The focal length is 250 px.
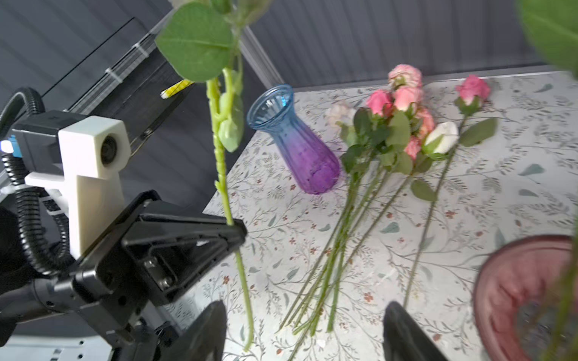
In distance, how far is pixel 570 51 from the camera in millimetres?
110

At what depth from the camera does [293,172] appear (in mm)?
537

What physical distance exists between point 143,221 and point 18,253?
0.09 metres

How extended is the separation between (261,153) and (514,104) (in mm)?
611

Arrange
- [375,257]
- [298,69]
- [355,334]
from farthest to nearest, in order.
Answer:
[298,69] > [375,257] > [355,334]

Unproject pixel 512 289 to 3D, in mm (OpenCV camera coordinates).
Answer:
(157, 71, 172)

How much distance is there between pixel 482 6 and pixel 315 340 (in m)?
0.63

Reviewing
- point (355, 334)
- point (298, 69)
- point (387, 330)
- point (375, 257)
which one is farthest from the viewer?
point (298, 69)

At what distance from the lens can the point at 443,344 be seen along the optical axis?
1.068ft

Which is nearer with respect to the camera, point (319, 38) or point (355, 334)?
point (355, 334)

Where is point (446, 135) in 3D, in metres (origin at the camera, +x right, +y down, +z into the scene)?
(0.272, -0.072, 0.419)

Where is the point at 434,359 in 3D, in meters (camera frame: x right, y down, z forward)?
(0.037, 0.043, 0.064)

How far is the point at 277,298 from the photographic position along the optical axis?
0.50 m

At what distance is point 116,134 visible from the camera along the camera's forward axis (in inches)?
6.99

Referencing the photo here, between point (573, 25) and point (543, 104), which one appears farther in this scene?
point (543, 104)

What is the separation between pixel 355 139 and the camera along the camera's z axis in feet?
1.73

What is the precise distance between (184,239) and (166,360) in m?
0.13

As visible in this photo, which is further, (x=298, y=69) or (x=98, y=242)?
(x=298, y=69)

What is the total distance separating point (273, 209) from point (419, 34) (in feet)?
1.67

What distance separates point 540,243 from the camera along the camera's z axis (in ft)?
0.52

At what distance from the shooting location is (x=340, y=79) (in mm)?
787

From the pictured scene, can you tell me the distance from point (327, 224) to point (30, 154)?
1.449ft

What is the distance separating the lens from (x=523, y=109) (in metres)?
0.42
